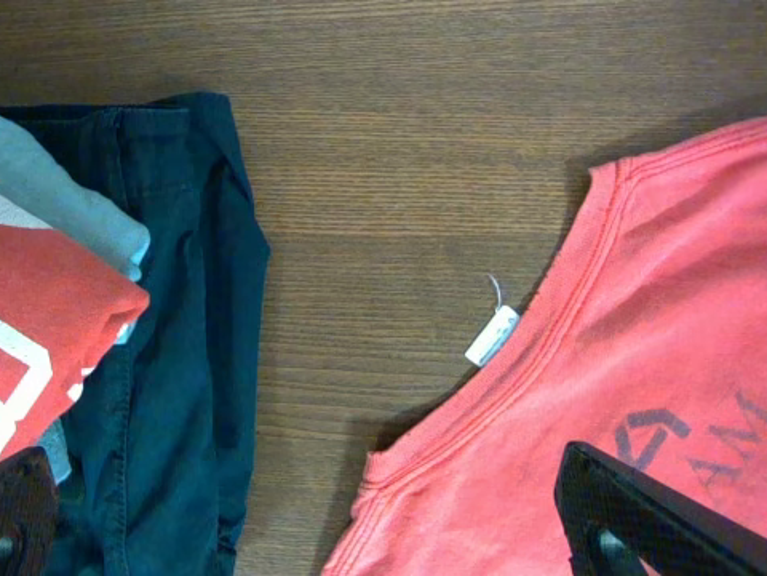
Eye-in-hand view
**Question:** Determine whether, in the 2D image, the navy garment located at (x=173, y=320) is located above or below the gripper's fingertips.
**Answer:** Above

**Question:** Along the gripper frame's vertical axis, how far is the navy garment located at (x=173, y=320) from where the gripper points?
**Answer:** Down 4.6 centimeters

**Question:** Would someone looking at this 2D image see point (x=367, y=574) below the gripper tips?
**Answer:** Yep

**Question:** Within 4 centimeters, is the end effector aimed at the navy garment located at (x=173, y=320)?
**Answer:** Nope

